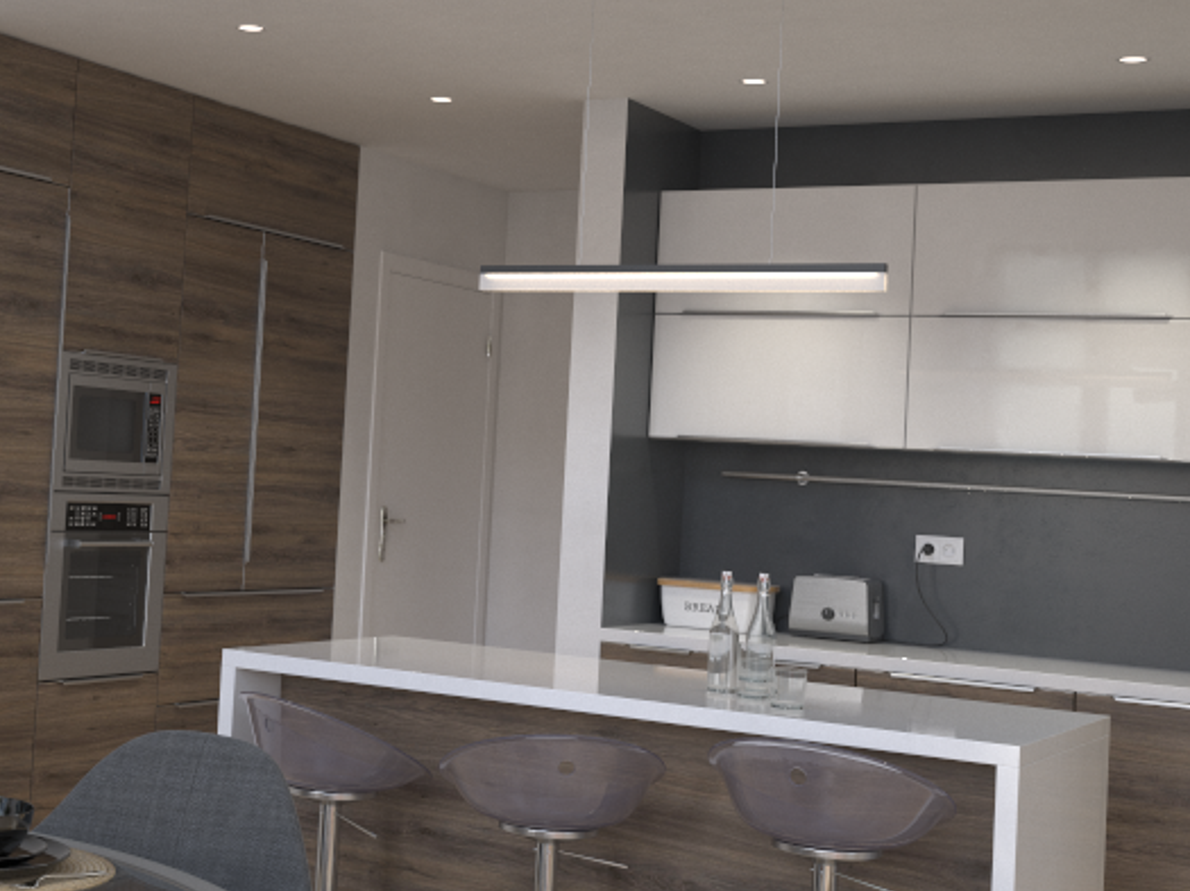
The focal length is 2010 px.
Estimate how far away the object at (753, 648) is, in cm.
433.0
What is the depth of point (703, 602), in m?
6.409
